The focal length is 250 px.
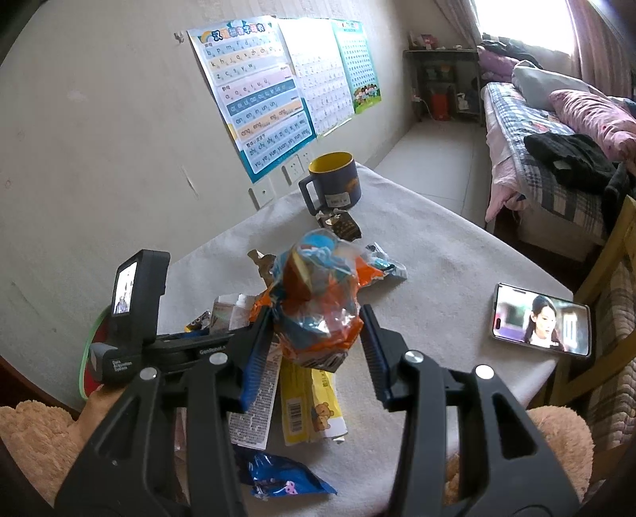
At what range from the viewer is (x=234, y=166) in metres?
0.717

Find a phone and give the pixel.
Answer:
[540,320]

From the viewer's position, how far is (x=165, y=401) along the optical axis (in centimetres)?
5.9

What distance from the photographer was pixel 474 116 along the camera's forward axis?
1.653 metres

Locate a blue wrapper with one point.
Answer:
(278, 473)

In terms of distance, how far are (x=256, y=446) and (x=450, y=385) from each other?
17.8 centimetres

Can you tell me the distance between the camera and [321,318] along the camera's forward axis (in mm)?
101

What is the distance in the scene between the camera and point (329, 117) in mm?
1020

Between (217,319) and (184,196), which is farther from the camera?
(184,196)

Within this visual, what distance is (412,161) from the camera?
1.420 meters

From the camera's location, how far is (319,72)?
0.884 m

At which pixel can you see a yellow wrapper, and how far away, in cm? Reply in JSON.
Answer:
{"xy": [306, 406], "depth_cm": 19.0}

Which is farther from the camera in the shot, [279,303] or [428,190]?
[428,190]

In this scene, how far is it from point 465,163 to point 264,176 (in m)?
1.215

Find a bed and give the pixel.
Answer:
[538, 173]

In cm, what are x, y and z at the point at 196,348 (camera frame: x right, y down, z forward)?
(-9.2, 7.5, 16.0)

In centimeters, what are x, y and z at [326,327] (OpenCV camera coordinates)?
(0.4, 3.2, 9.9)

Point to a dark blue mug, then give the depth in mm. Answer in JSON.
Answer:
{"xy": [334, 183], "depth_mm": 404}

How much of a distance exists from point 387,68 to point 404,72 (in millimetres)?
394

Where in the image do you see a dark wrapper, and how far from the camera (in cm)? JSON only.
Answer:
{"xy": [342, 225], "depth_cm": 36.9}

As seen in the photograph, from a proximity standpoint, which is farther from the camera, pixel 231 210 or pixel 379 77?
pixel 379 77

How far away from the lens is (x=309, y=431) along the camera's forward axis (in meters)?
0.167

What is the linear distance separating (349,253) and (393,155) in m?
1.642
